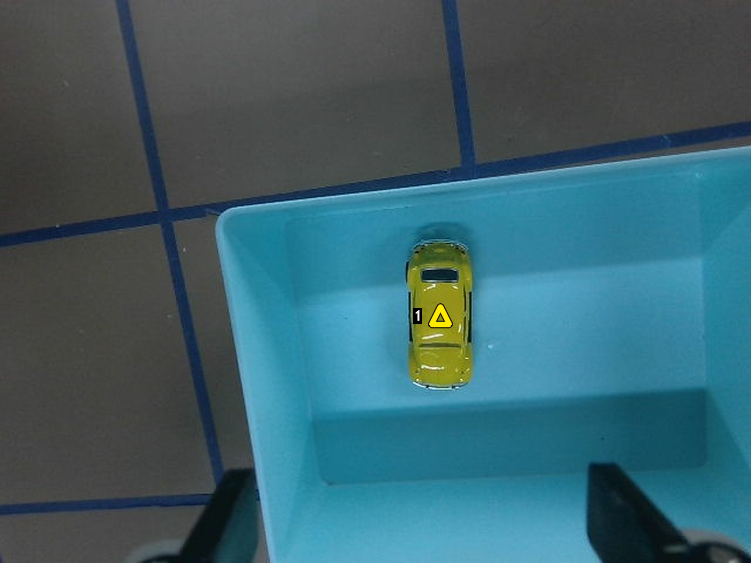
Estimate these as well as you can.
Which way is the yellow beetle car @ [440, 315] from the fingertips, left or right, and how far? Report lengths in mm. The arm's lateral step to align the jaws with the yellow beetle car @ [440, 315] is 31 mm to the right.
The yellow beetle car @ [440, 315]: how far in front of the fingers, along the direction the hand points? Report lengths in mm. The approach-axis offset between the TCP and the yellow beetle car @ [440, 315] is 220 mm.
